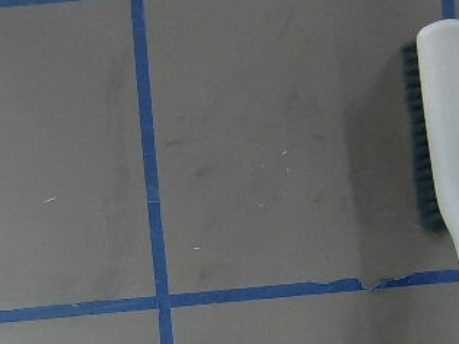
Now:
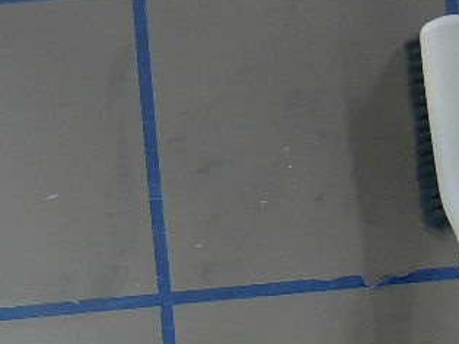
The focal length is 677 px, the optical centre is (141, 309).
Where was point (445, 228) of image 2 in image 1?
[442, 231]
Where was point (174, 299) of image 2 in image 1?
[172, 302]
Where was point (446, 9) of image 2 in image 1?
[443, 13]
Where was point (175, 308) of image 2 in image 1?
[173, 311]
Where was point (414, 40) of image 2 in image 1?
[411, 44]
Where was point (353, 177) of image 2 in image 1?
[350, 180]
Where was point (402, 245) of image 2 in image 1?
[400, 248]
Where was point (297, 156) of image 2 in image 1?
[295, 159]
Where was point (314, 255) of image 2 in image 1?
[311, 258]
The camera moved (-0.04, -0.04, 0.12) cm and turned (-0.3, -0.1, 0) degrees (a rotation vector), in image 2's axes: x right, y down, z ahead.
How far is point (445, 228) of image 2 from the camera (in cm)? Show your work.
Same point in image 1: (442, 231)
Lens distortion: small
With the camera's turn undone = (442, 231) rotated by (0.3, 0.1, 0) degrees = (444, 227)
Parallax in x = 444 − 445 = -1 px, too small to triangulate
Estimated depth ≈ 51.4 cm
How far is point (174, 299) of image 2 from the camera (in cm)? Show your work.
Same point in image 1: (172, 302)
Lens distortion: small
With the camera's turn undone = (172, 302) rotated by (0.3, 0.1, 0) degrees = (173, 298)
Parallax in x = 173 − 174 = -1 px, too small to triangulate
Estimated depth ≈ 51.7 cm
